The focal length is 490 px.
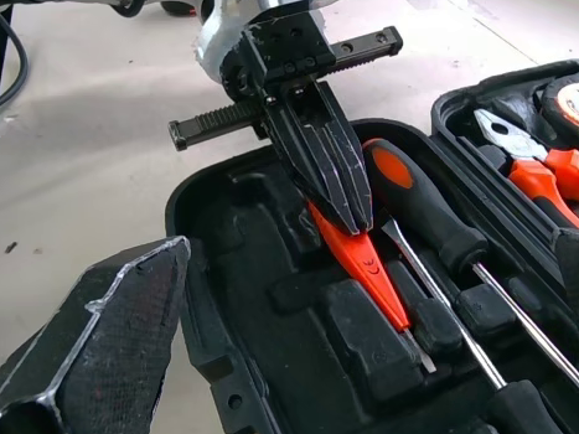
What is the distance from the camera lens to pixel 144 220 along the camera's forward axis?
26.1 cm

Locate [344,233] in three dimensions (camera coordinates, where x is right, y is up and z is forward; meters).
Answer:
(0.024, -0.007, 0.214)

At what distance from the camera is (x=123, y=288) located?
75 millimetres

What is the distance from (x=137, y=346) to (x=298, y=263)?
141 mm

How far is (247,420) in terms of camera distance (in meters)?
0.159

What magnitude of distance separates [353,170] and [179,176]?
4.34 inches

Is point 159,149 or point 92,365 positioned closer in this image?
point 92,365

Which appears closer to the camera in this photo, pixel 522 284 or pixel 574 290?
pixel 574 290

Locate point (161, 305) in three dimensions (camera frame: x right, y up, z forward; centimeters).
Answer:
(-2.2, -1.6, 8.9)

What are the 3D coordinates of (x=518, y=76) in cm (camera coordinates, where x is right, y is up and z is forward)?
(13.8, 8.5, 28.1)

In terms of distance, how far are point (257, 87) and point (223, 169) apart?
4.5 cm

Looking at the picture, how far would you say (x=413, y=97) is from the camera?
1.066 feet

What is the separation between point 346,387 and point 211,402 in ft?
0.174

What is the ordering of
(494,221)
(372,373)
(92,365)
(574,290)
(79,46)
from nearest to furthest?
(92,365) < (574,290) < (372,373) < (494,221) < (79,46)

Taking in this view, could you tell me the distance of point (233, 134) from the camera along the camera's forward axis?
0.298 metres

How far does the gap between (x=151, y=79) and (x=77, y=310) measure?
0.314m

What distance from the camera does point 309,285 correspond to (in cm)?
21.0

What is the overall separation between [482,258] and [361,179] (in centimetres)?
6.2

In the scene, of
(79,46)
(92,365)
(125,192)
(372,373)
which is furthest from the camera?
(79,46)

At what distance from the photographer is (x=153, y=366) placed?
8.4 cm

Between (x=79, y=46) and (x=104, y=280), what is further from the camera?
(x=79, y=46)

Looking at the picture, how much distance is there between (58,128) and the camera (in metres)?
0.329

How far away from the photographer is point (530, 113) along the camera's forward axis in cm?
27.0
